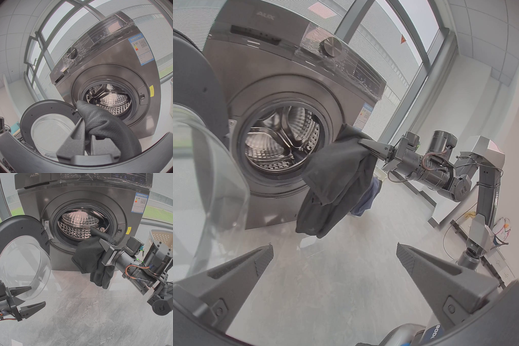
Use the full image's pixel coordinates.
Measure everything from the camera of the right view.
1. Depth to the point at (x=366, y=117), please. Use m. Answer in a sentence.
From the viewpoint of this photo, the point at (x=366, y=117) is 0.538 metres away.
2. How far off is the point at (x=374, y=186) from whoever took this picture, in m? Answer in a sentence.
The distance between the camera and the point at (x=374, y=186) comes out to 0.863 metres.
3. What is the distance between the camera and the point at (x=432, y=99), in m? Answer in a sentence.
Seen from the camera, the point at (x=432, y=99) lies at a depth of 1.914 metres.
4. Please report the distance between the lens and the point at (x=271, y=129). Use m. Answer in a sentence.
The point at (x=271, y=129) is at a depth of 0.593 metres.
